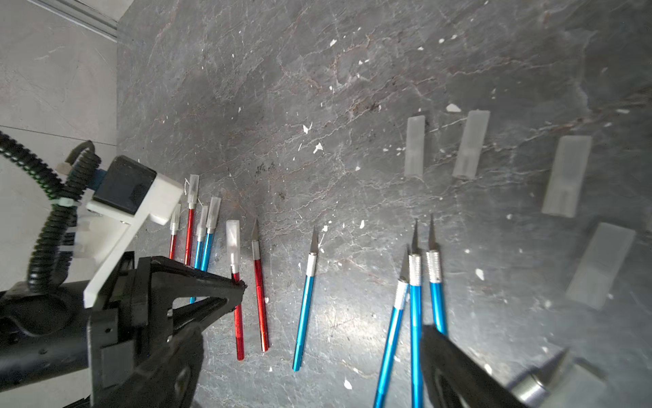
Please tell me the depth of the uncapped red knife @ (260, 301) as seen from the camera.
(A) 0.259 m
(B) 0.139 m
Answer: A
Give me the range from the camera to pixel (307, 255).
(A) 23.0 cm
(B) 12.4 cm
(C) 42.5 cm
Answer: A
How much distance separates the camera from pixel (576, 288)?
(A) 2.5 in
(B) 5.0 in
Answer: B
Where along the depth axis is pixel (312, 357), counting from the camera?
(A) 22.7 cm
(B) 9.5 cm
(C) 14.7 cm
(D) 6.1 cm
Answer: A
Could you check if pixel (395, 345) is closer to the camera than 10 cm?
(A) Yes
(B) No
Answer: B
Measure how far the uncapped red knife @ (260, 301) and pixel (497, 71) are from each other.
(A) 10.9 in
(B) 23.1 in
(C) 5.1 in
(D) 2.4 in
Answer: A
